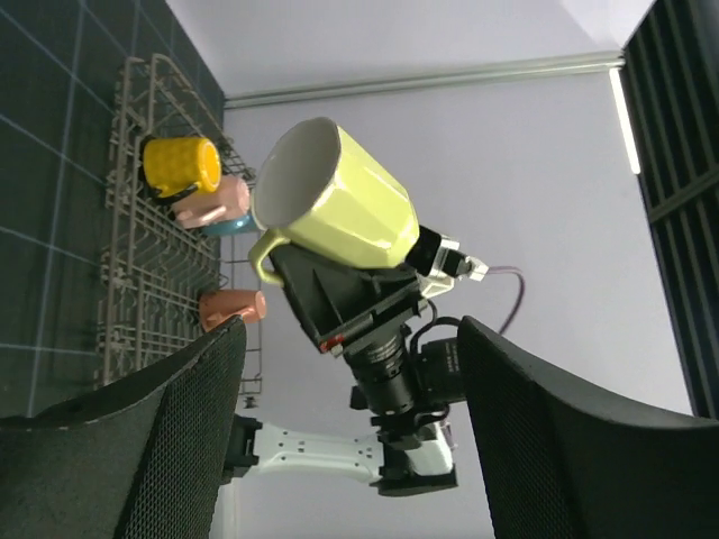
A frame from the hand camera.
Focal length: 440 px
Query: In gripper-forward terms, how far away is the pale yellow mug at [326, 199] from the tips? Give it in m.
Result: 0.116m.
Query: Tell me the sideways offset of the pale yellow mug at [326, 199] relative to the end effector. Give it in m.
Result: 0.016m left.
